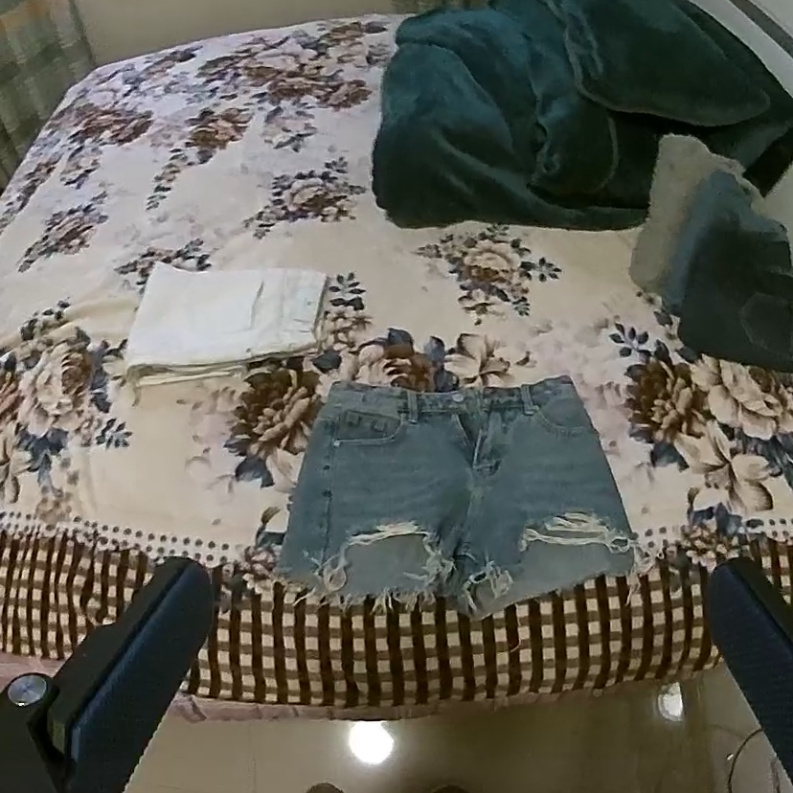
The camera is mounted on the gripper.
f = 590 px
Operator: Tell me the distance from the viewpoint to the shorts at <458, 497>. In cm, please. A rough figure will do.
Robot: The estimated depth of the shorts at <458, 497> from the camera is 80 cm.
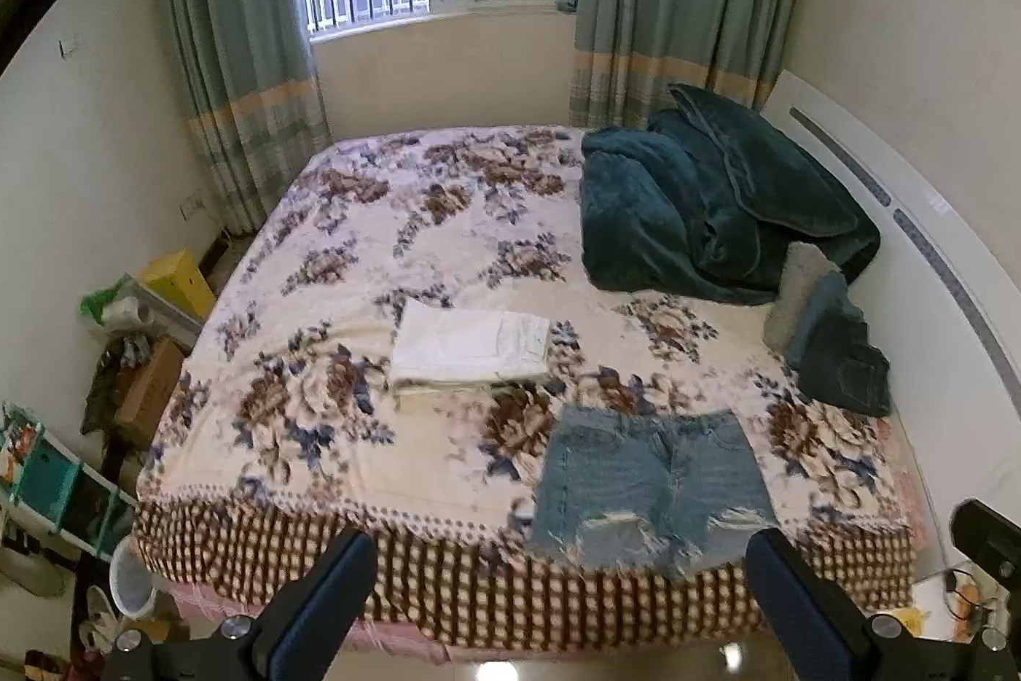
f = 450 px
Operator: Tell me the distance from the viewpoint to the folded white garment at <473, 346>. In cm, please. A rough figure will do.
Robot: The estimated depth of the folded white garment at <473, 346> from the camera is 96 cm.
